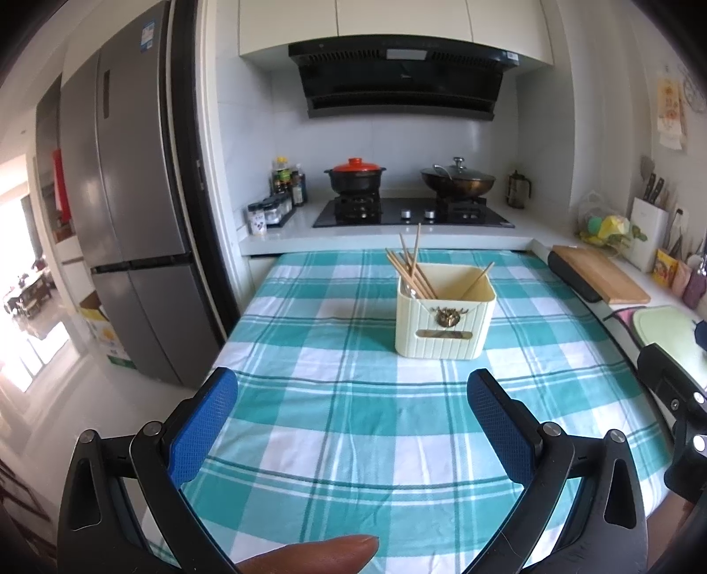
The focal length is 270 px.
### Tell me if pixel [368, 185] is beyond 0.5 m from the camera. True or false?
true

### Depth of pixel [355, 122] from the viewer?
approx. 1.150 m

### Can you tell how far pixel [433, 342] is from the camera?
approx. 0.441 m

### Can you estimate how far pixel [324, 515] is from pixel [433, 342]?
approx. 0.316 m

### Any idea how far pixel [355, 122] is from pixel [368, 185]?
approx. 0.429 m

